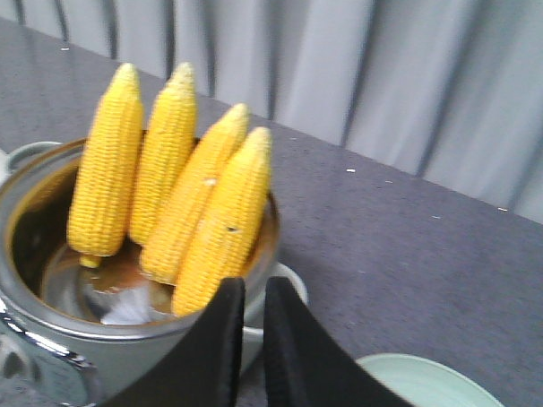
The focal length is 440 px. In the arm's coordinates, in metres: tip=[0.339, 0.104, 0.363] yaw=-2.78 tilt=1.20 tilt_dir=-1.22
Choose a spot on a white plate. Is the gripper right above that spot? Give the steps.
White plate: pixel (424, 382)
Going straight down, the gripper lands at: (256, 310)
Error right in the image ≈ 0.167 m
Error up in the image ≈ 0.117 m (measured in the arm's xy plane; from this camera angle, the point appears below the landing spot)
Image right, in the arm's axes = (cos(yaw), sin(yaw)) = (cos(-2.78), sin(-2.78)) = (-0.935, -0.354)
Image up, in the arm's axes = (-sin(yaw), cos(yaw)) = (0.354, -0.935)
Move = error right × image right + error up × image up = 0.167 × (-0.935, -0.354) + 0.117 × (0.354, -0.935) = (-0.115, -0.169) m
New position = tip + move = (0.339, 0.104) + (-0.115, -0.169) = (0.224, -0.065) m
Distance to move = √((-0.115)² + (-0.169)²) = 0.204 m
Lined up (within 0.02 m)? 0.204 ≥ 0.02, so no
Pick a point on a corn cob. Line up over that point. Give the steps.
Corn cob: pixel (98, 222)
Going straight down, the gripper lands at: (256, 310)
Error right in the image ≈ -0.132 m
Error up in the image ≈ 0.211 m
Image right, in the arm's axes = (cos(yaw), sin(yaw)) = (cos(-2.78), sin(-2.78)) = (-0.935, -0.354)
Image up, in the arm's axes = (-sin(yaw), cos(yaw)) = (0.354, -0.935)
Move = error right × image right + error up × image up = -0.132 × (-0.935, -0.354) + 0.211 × (0.354, -0.935) = (0.198, -0.151) m
New position = tip + move = (0.339, 0.104) + (0.198, -0.151) = (0.537, -0.047) m
Distance to move = √(0.198² + (-0.151)²) = 0.249 m
Lined up before the move (within 0.02 m)? 0.249 ≥ 0.02, so no
